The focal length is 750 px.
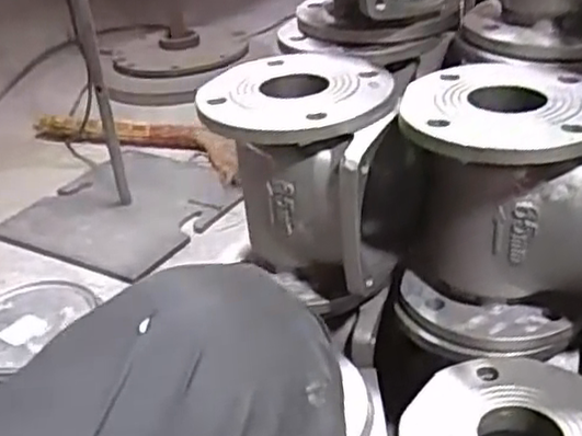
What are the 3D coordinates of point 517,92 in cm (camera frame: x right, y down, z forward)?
(18.6, -10.3, 61.4)

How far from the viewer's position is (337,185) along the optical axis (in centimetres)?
62.8

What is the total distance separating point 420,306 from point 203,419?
0.43 m

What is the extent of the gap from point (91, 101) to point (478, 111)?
1031 millimetres

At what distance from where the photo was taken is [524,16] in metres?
0.69

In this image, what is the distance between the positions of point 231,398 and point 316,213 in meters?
0.37

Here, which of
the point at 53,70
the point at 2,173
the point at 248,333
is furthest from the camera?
the point at 53,70

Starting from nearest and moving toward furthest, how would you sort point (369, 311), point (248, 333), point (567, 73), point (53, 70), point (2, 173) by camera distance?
point (248, 333)
point (567, 73)
point (369, 311)
point (2, 173)
point (53, 70)

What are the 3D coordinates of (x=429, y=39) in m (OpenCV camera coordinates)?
(0.140, -0.181, 0.761)

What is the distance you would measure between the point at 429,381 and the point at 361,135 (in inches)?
8.46

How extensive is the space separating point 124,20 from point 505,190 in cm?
165.7

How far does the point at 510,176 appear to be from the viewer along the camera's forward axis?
1.936ft

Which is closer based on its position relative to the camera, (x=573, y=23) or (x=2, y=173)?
(x=573, y=23)

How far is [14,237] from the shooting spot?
1.28m

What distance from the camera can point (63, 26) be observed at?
2.23m

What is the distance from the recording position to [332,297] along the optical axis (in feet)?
2.38

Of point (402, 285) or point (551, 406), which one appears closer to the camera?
point (551, 406)

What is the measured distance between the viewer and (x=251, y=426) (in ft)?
0.95

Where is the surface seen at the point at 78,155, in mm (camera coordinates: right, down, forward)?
(-432, -128, 1533)

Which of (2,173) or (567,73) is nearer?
(567,73)

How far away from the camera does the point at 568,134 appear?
558mm

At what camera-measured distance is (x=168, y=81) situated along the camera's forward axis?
1.68 meters
